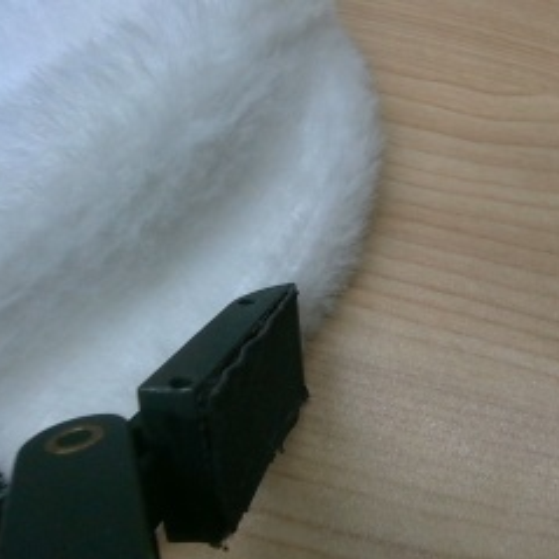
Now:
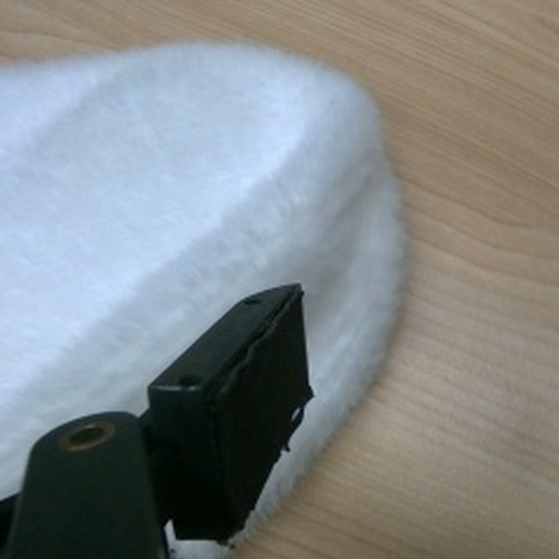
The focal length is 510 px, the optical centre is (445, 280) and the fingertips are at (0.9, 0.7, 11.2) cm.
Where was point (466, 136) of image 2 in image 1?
[439, 19]
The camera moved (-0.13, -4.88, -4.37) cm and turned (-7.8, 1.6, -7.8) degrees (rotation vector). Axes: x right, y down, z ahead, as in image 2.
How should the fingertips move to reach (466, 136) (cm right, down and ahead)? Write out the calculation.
In image 1: (439, 19)
Lens distortion: small
Without the rotation = (439, 19) rotated by (7.8, -1.6, 7.8) degrees = (467, -75)
Shift in y = -75 − 136 = -211 px
Pixels from centre = -75 − 280 = -355 px
Depth = (focal length × move down − pixels from centre × move ahead) / shift = (510 × (-4.88) − (-355) × (-4.37)) / (-211) = (-2488.8 − 1551.35) / (-211) = -4040.15 / (-211) = 19.1 cm
Right of the camera = (x − centre x) × depth / focal length = (466 − 445) × 19.1 / 510 = 0.8 cm
Down from the camera = (y − centre y) × depth / focal length = (136 − 280) × 19.1 / 510 = -5.4 cm
From the fingertips = (right, down, depth) − fingertips = (0.8, -5.4, 19.1) − (0.9, 0.7, 11.2) = (-0.1, -6.1, 7.9) cm
Is that point where the fingertips would close? no
